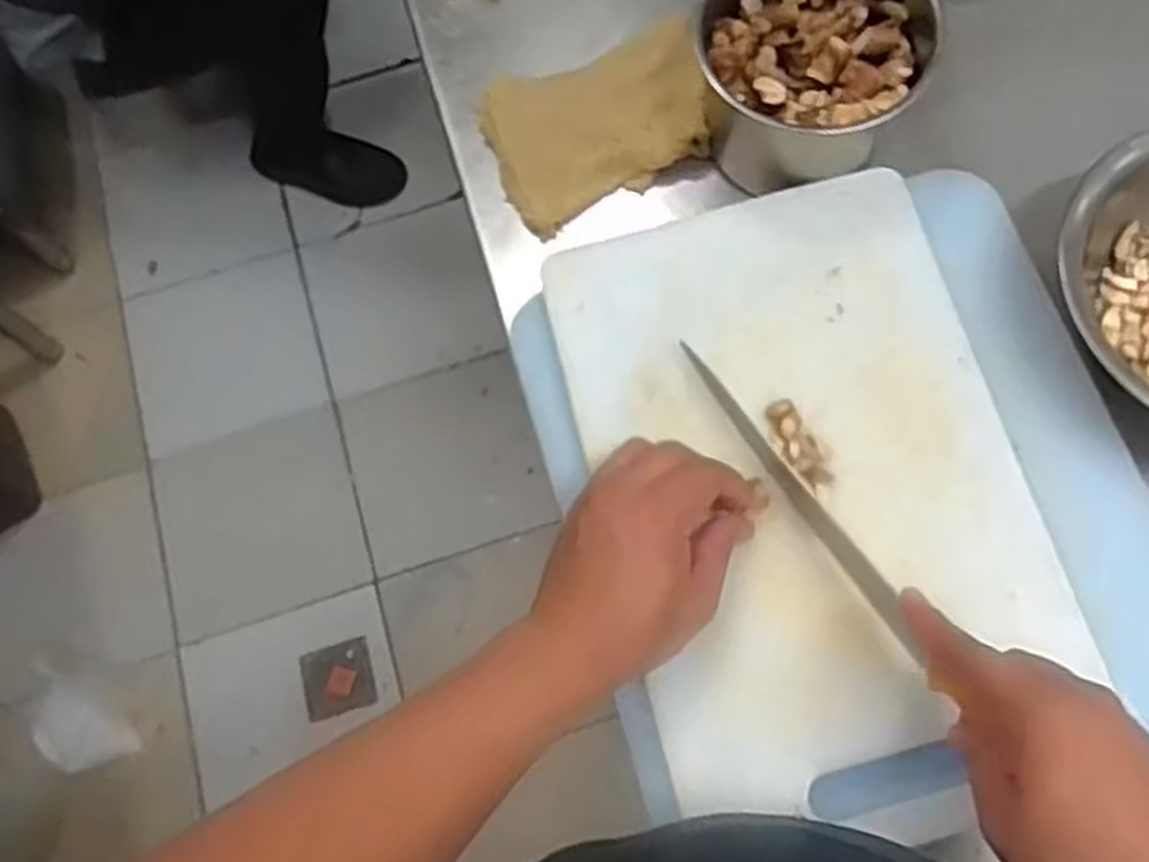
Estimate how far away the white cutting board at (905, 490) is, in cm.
59.9
